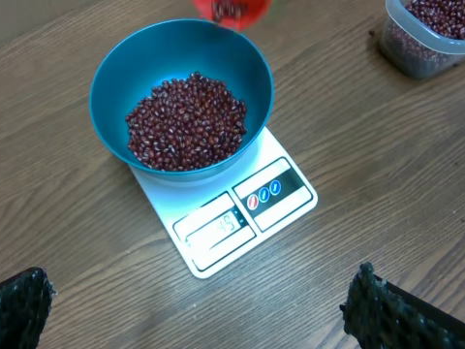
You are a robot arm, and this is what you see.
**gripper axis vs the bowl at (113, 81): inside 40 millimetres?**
No.

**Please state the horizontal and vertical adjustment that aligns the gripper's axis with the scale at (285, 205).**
85 millimetres right and 99 millimetres down.

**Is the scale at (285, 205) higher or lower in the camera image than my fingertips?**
Higher.

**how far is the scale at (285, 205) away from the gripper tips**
246 millimetres.

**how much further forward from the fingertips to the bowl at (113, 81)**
252 millimetres.

